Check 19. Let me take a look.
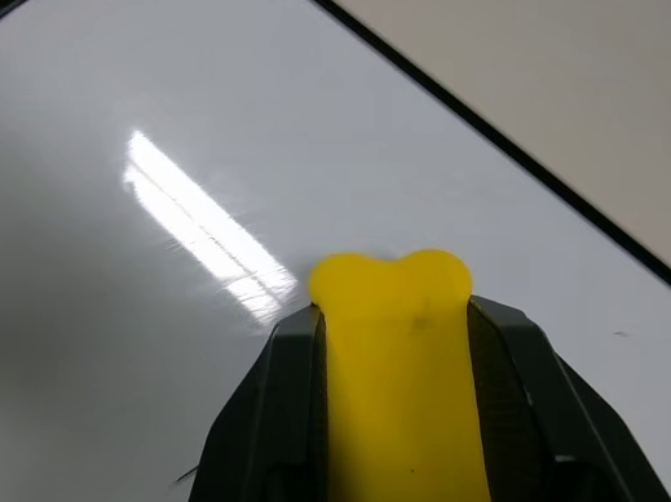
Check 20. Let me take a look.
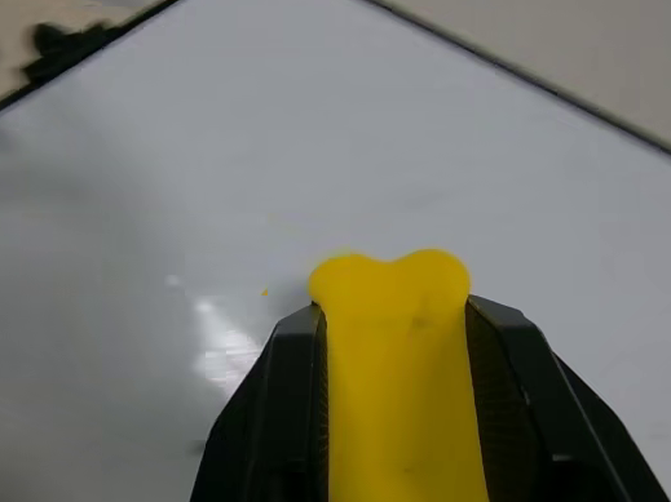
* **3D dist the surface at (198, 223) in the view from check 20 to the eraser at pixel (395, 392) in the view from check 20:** 7 centimetres
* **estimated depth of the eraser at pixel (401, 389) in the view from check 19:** 9 centimetres
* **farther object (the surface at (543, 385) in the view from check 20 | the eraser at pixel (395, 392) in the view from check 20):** the eraser at pixel (395, 392) in the view from check 20
